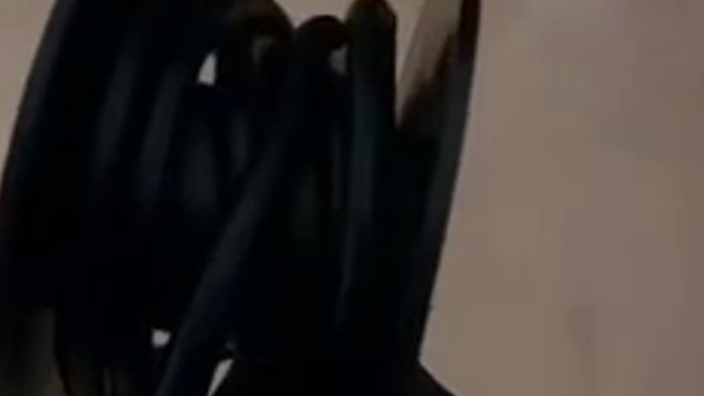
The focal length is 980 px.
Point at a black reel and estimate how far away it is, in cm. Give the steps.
Pixel: (234, 170)
Opposite edges: (8, 165), (439, 258)
Size in pixels = sqrt((439 - 8)**2 + (258 - 165)**2) = 441 px
Actual size ~ 4.1 cm
Distance from the camera = focal length * actual size / size in pixels = 980 * 4.1 / 441 = 9.1 cm
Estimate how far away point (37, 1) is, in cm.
33.0
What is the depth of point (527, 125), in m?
0.28
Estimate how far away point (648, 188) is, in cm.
27.1
